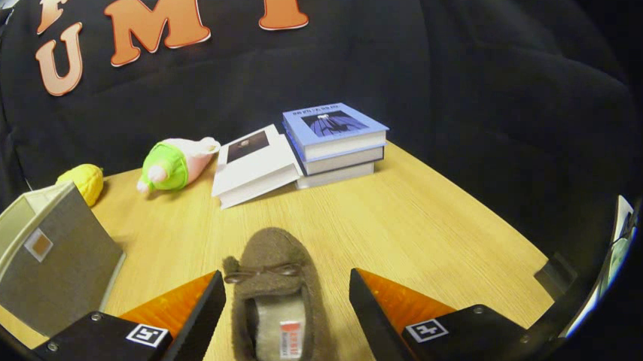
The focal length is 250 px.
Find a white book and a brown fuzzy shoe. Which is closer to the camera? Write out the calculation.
White book: pixel (361, 169), depth ≈ 46.1 cm
Brown fuzzy shoe: pixel (287, 346), depth ≈ 15.5 cm
Compare the depths: 15.5 < 46.1
Closer to the camera: brown fuzzy shoe
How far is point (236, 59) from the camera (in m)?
0.691
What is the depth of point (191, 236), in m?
0.378
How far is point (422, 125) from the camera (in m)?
0.857
